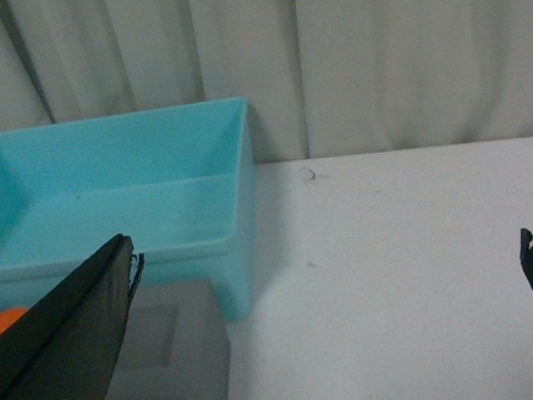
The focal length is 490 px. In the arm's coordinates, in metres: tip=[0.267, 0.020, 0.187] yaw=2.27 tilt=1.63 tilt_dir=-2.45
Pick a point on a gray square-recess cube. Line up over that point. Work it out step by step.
Gray square-recess cube: at (174, 361)
Going straight down, the gripper lands: below the picture
Gap right in the picture: about -0.099 m
Gap up in the picture: about 0.128 m
Picture right, in the arm's axes = (cos(yaw), sin(yaw)) = (cos(2.27), sin(2.27)) = (-0.644, 0.765)
Picture up, in the arm's axes = (-sin(yaw), cos(yaw)) = (-0.765, -0.644)
Move = gap right * picture right + gap up * picture up = -0.099 * (-0.644, 0.765) + 0.128 * (-0.765, -0.644) = (-0.034, -0.158) m
Goal = tip + move = (0.267, 0.020) + (-0.034, -0.158) = (0.233, -0.138) m
Distance to move = sqrt((-0.034)^2 + (-0.158)^2) = 0.162 m
Lined up before the move (within 0.02 m)? 0.162 >= 0.02, so no
